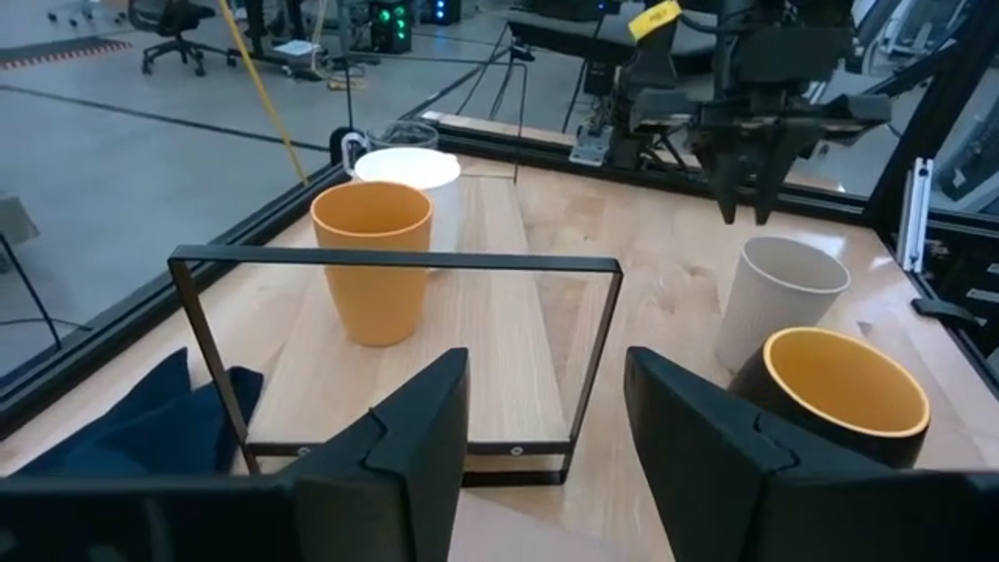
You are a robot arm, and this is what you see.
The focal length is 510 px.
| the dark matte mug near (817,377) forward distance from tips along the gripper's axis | 20.1 centimetres |
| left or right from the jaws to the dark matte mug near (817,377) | right |
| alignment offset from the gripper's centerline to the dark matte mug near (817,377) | 20.1 centimetres right, 11.8 centimetres down |
